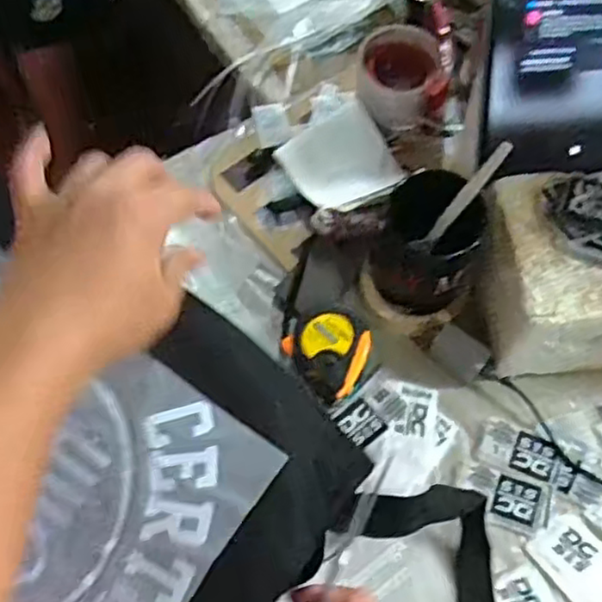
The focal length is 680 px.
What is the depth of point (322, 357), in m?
0.573
